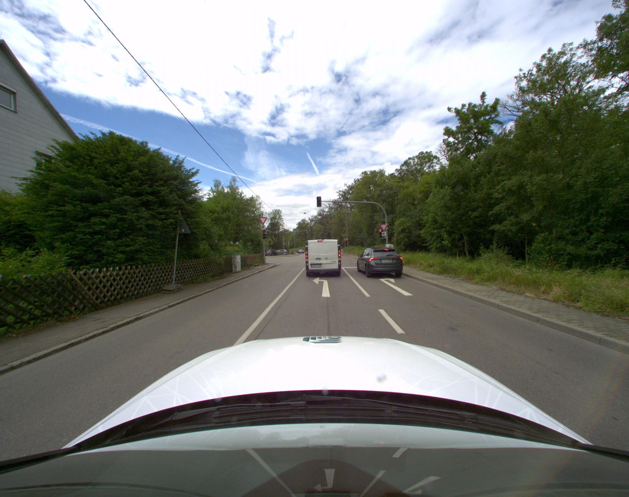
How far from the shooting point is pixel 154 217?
8179 millimetres

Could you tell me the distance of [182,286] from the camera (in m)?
9.09

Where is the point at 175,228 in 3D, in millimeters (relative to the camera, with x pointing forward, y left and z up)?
(8825, 5381, 702)

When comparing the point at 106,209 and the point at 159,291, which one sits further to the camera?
the point at 159,291

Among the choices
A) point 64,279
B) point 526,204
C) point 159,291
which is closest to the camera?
point 64,279

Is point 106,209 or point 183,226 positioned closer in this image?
point 106,209

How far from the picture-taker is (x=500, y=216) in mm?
14822

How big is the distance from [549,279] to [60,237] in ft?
42.7

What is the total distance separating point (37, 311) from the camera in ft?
17.1

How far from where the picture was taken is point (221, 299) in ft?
24.4

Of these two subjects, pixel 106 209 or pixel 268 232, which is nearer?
pixel 106 209

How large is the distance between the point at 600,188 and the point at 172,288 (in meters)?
16.6

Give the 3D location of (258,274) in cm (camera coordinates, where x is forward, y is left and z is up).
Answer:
(1489, 380, -170)

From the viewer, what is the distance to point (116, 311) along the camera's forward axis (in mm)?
5956

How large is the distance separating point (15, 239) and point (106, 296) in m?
4.02

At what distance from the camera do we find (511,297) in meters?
6.03

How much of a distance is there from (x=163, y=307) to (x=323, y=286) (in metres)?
5.13

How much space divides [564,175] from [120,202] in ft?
53.4

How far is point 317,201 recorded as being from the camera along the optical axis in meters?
22.9

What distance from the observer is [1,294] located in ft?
14.0

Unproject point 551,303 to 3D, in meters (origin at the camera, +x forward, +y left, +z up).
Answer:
(5.31, -5.25, -1.26)

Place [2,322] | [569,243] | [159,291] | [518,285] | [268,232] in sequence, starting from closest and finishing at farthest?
[2,322] → [518,285] → [159,291] → [569,243] → [268,232]

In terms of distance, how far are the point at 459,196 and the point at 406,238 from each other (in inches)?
354
